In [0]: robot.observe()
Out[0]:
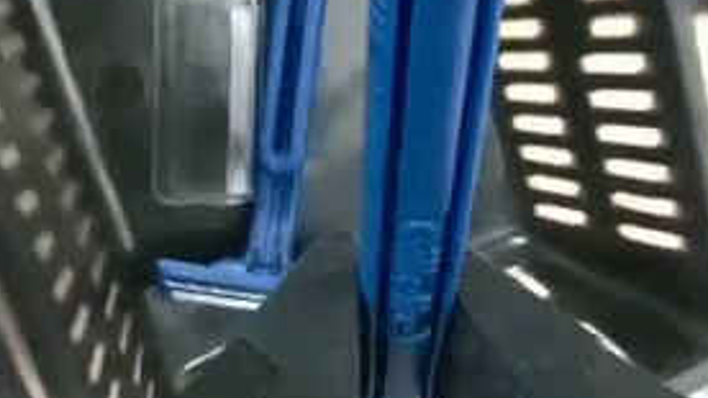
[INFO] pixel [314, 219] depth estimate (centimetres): 17
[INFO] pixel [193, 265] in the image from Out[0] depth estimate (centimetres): 16
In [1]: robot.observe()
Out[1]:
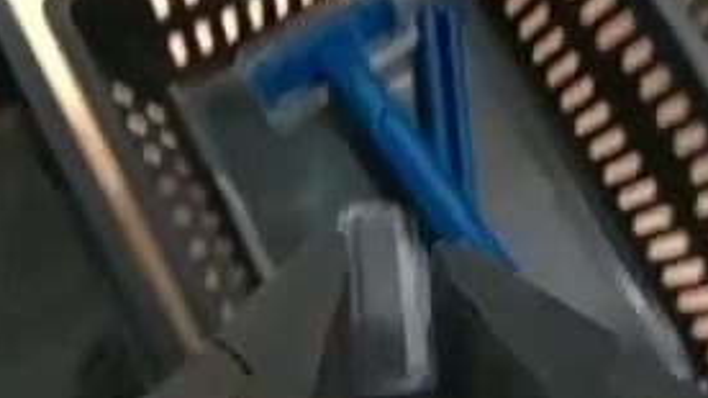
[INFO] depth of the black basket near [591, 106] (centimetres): 20
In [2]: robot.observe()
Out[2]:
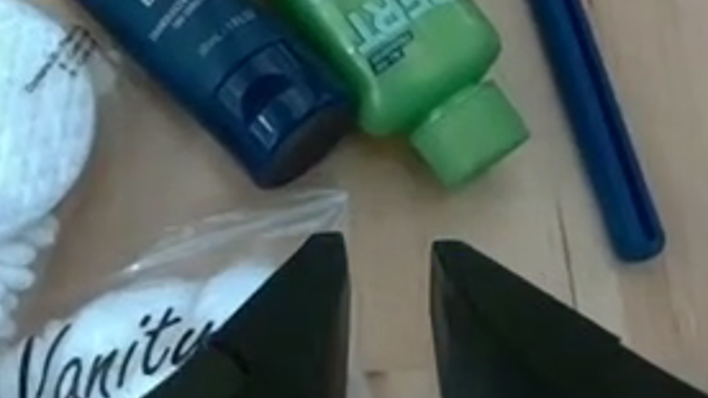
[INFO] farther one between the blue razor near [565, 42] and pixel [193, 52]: blue razor near [565, 42]
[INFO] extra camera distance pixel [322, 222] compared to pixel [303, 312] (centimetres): 10
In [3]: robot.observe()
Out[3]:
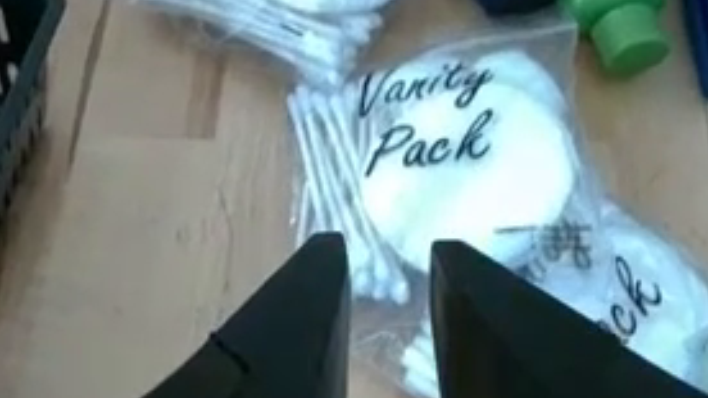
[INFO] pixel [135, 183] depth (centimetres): 26
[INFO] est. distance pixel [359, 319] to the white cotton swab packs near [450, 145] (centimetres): 5
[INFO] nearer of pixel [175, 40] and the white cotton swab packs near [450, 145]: white cotton swab packs near [450, 145]
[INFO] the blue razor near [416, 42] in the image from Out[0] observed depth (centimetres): 6
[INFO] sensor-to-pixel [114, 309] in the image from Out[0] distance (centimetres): 15
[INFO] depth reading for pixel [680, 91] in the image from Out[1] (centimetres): 17
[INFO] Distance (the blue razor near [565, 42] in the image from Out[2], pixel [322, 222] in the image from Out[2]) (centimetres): 7
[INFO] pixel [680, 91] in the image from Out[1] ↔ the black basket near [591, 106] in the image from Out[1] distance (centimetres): 3
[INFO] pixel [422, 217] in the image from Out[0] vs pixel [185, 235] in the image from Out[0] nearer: pixel [422, 217] in the image from Out[0]
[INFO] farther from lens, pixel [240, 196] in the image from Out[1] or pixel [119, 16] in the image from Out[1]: pixel [240, 196] in the image from Out[1]
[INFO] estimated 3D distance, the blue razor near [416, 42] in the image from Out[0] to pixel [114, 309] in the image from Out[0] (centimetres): 11
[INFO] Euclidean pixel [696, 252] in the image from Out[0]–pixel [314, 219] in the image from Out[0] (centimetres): 7
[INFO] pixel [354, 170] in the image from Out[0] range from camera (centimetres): 17
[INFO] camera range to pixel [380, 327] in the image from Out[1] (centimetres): 20
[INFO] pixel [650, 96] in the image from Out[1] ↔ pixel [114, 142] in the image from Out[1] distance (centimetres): 11
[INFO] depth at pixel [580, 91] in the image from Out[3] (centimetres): 29
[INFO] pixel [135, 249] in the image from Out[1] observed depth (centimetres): 15
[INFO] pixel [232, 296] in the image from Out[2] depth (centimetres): 16
